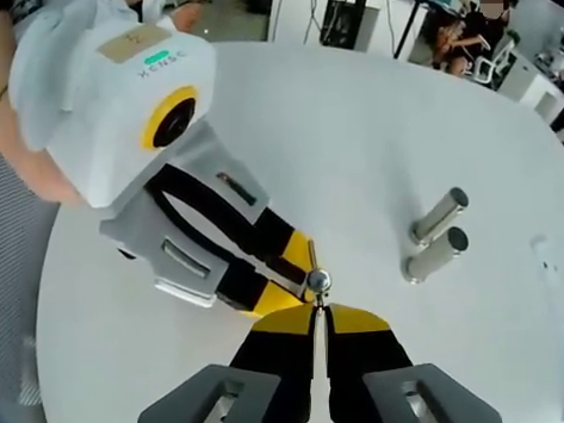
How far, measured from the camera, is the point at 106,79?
1.99 inches

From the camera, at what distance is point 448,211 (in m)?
0.17

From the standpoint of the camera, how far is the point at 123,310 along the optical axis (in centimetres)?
15.8

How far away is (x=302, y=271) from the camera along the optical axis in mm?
144

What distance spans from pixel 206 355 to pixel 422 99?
1.496 ft

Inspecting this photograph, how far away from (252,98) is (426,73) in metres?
0.40

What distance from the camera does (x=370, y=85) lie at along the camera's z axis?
349 mm

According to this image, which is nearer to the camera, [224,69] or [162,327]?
[162,327]

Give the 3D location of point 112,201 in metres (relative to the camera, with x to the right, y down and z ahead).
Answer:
(-0.065, -0.002, 0.081)

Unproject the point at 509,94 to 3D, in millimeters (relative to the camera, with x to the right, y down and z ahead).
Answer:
(2745, -1388, 1877)

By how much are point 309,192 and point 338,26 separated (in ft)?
7.90

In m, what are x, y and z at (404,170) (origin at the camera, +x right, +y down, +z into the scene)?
(0.136, -0.044, 0.255)

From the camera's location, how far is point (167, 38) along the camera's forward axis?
0.06 m

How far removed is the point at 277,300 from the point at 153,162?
0.09 m

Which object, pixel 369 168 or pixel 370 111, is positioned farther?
pixel 370 111

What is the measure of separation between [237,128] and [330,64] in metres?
0.23

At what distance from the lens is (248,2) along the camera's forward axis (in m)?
2.57

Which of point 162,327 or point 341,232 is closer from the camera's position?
point 162,327

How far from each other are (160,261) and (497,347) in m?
0.29

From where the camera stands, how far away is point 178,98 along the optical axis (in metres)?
0.07

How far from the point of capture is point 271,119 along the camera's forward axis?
0.28 meters

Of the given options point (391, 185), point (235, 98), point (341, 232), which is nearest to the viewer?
point (341, 232)

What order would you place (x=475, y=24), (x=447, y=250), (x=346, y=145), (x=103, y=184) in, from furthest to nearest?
(x=475, y=24), (x=346, y=145), (x=447, y=250), (x=103, y=184)
